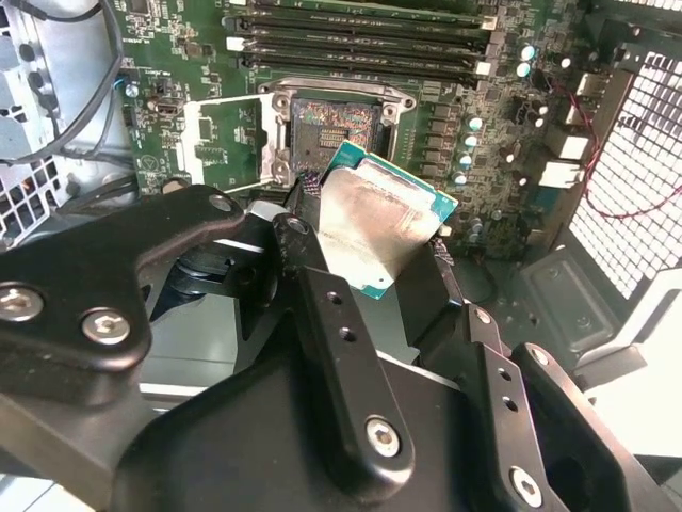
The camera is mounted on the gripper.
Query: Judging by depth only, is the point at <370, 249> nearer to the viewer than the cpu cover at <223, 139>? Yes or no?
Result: yes
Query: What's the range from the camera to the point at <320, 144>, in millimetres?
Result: 290 millimetres
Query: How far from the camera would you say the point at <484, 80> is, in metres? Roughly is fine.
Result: 0.27 metres
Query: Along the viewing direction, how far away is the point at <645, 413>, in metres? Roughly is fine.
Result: 0.22 metres
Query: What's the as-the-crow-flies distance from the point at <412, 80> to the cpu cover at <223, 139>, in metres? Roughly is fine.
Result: 0.13 metres
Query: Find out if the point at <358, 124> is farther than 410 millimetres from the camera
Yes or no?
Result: no
